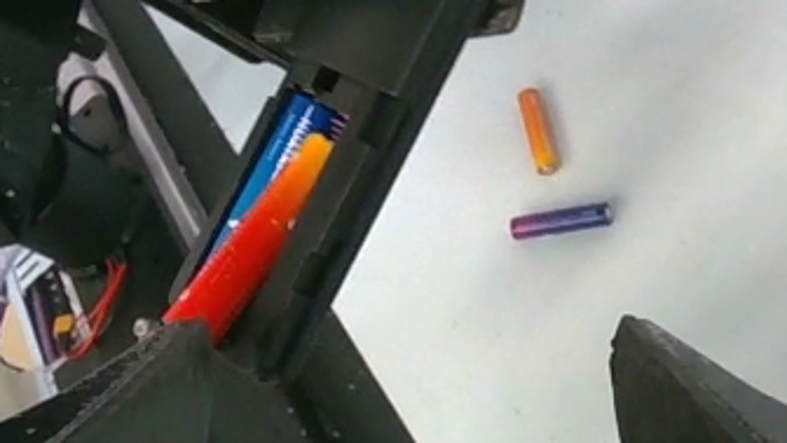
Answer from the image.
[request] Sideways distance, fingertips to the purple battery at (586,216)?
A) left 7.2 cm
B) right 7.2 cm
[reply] B
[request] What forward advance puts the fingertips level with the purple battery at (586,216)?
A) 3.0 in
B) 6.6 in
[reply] B
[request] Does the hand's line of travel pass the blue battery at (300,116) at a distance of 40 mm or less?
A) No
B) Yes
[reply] B
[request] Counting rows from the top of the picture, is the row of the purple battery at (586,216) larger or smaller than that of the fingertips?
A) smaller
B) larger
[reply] A
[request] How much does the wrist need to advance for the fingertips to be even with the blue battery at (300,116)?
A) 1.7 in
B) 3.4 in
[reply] A
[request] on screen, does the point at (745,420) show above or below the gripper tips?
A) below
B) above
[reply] A
